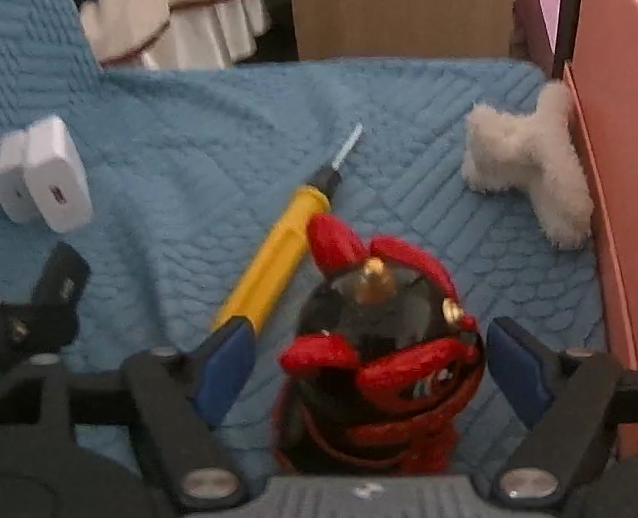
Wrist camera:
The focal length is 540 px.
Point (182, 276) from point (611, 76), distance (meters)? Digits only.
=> 0.24
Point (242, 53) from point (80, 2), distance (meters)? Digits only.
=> 0.46
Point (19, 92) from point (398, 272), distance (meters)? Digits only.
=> 0.34
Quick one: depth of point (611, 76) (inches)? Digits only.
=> 9
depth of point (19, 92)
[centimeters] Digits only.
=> 34
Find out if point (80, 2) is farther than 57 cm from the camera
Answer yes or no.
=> No
